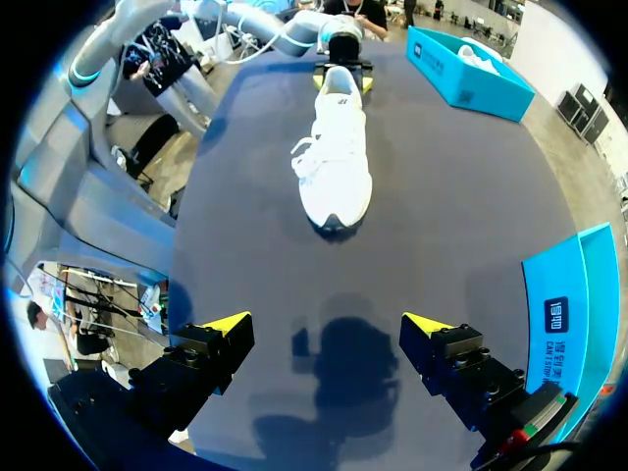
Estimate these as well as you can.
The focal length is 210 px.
the sneaker at (336, 162) depth value:
10 inches
which farther point (393, 360) vs point (348, 232):
point (348, 232)
depth of point (365, 304):
10 inches
line length the sneaker at (336, 162) to point (327, 323):
8 inches
camera range to point (327, 323):
10 inches
point (278, 179) range from camera:
13 inches
depth of point (228, 273):
12 inches
